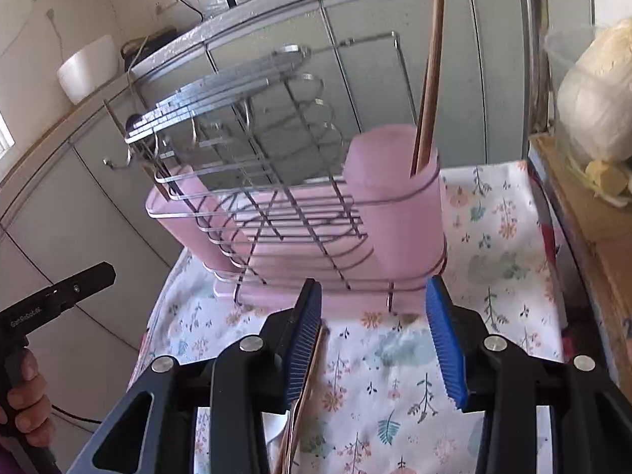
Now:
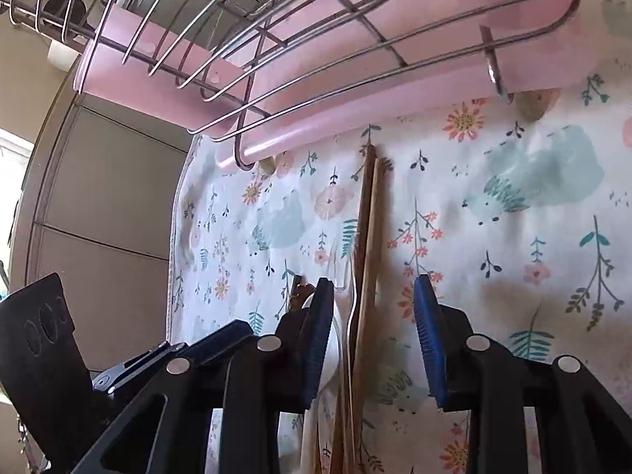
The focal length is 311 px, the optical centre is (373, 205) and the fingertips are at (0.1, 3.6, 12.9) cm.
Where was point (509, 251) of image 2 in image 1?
[382, 383]
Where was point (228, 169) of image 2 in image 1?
[223, 299]
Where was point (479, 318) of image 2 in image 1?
[363, 412]
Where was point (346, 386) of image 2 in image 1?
[288, 440]
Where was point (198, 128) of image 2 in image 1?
[213, 268]
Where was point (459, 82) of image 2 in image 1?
[372, 303]
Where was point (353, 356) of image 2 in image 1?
[294, 423]
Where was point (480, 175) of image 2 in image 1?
[374, 346]
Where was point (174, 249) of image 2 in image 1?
[152, 331]
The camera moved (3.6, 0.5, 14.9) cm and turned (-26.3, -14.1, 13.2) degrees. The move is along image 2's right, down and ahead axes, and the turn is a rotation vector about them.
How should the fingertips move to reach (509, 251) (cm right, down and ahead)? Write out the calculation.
Match in image 1: (382, 383)
Lens distortion: too large to triangulate
Depth ≈ 12.2 cm
Right of the camera ≈ 5.8 cm
Down from the camera ≈ 1.9 cm
Offset = (right, down, depth) - fingertips = (5.8, 1.9, 12.2) - (0.1, 3.6, 12.9) = (5.7, -1.7, -0.7) cm
If I closed now, would that point be between the fingertips? no
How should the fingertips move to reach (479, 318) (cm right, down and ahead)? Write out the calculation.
Match in image 1: (363, 412)
Lens distortion: too large to triangulate
Depth ≈ 12.3 cm
Right of the camera ≈ 4.6 cm
Down from the camera ≈ 4.9 cm
Offset = (right, down, depth) - fingertips = (4.6, 4.9, 12.3) - (0.1, 3.6, 12.9) = (4.5, 1.3, -0.6) cm
If I closed now, would that point be between the fingertips? maybe
